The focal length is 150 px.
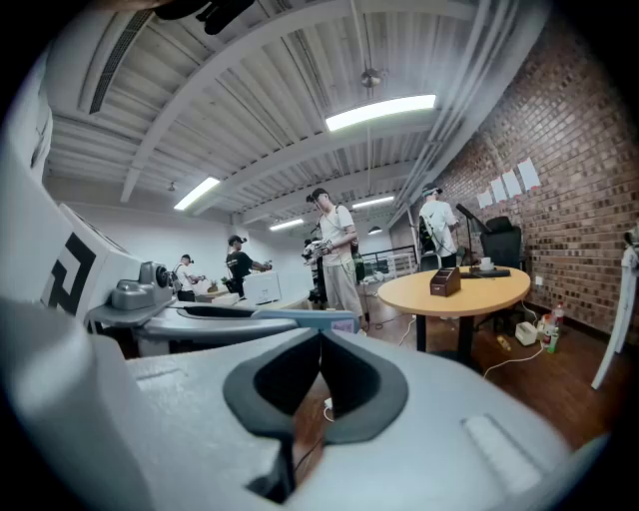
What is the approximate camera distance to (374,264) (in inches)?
199.82

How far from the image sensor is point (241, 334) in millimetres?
79

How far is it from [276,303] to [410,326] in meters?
1.68

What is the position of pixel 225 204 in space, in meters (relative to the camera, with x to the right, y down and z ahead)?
(-2.593, -1.348, 3.538)

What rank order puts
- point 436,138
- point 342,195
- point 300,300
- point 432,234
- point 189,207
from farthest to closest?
point 342,195, point 189,207, point 436,138, point 432,234, point 300,300

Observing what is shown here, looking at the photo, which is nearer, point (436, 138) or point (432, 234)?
point (432, 234)

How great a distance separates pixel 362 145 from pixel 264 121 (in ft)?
5.87

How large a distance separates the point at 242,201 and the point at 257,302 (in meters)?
3.51

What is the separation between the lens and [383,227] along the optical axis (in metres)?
5.12

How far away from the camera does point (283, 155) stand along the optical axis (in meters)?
2.19

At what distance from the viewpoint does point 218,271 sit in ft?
11.96

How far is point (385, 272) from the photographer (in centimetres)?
499.3

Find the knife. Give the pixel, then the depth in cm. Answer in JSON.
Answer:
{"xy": [301, 318], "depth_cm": 11.4}

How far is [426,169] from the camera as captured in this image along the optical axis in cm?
282.9

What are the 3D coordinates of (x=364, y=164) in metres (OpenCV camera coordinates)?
(0.991, -2.062, 3.077)

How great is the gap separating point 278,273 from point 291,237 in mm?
3828

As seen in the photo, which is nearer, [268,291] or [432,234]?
[268,291]

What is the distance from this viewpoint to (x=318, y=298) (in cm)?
228.6
